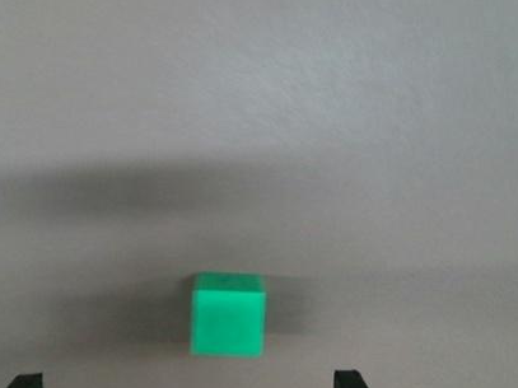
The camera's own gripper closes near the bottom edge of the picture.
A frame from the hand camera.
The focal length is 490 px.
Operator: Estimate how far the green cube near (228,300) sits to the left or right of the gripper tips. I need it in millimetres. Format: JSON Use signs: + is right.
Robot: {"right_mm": 15}
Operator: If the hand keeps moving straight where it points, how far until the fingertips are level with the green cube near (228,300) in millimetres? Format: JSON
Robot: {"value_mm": 84}
